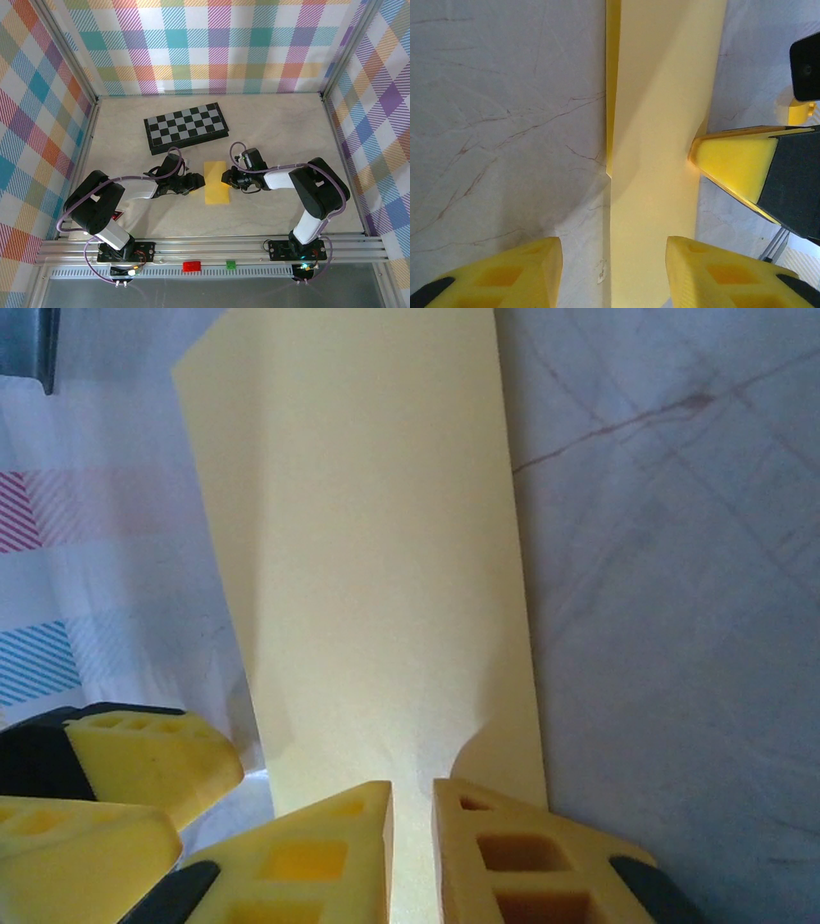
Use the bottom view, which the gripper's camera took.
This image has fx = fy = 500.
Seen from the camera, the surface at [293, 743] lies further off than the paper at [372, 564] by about 5 cm.
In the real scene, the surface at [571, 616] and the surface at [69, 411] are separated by 30 cm, point to point.
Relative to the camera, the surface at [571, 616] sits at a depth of 7 cm.
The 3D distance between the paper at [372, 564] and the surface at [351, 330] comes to 4 cm.
